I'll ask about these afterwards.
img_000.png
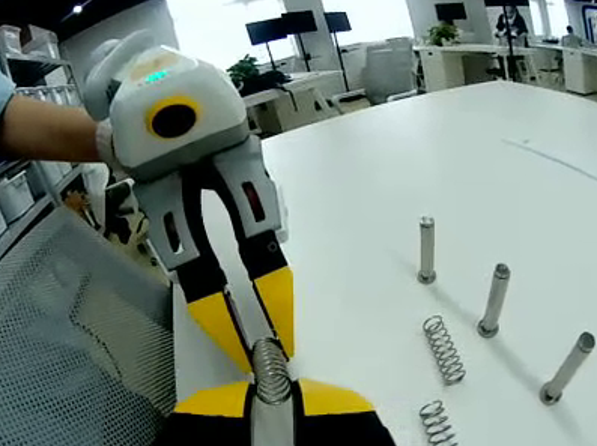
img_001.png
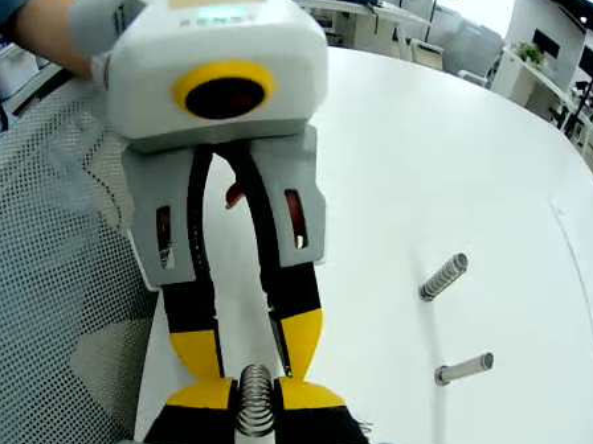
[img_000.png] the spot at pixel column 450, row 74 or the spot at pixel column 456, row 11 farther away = the spot at pixel column 456, row 11
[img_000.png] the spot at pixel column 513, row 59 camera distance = 2.59 m
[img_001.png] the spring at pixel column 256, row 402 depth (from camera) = 0.09 m
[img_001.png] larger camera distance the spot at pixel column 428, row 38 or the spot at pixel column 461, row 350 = the spot at pixel column 428, row 38
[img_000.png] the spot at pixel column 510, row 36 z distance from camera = 2.41 m
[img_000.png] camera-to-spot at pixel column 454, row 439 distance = 0.14 m
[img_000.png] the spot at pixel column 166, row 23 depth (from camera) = 3.62 m
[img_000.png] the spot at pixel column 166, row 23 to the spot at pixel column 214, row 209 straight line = 4.58 m
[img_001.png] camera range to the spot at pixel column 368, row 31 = 2.05 m
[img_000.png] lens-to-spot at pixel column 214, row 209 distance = 0.49 m
